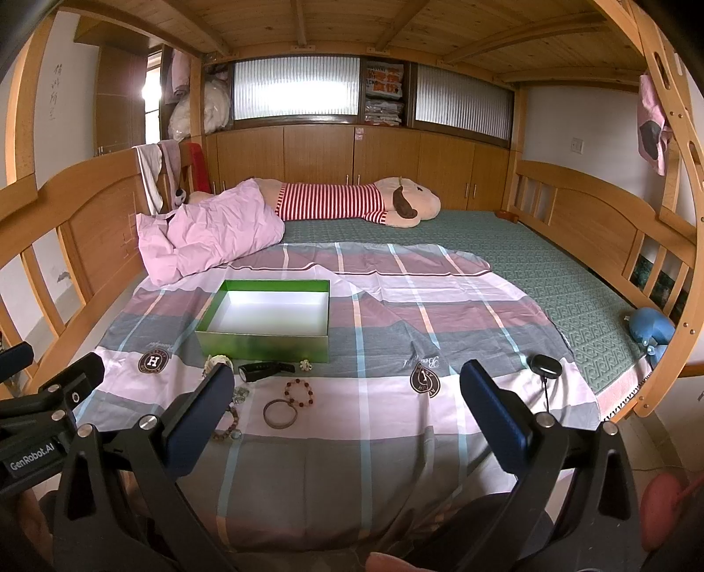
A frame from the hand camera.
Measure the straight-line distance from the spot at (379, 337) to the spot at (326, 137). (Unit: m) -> 1.173
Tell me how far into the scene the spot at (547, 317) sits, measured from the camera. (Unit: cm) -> 62.5
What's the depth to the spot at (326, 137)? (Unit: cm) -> 130.0
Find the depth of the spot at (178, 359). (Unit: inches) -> 18.7
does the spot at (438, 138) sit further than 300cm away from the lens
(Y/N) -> N.
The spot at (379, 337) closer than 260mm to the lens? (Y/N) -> N.
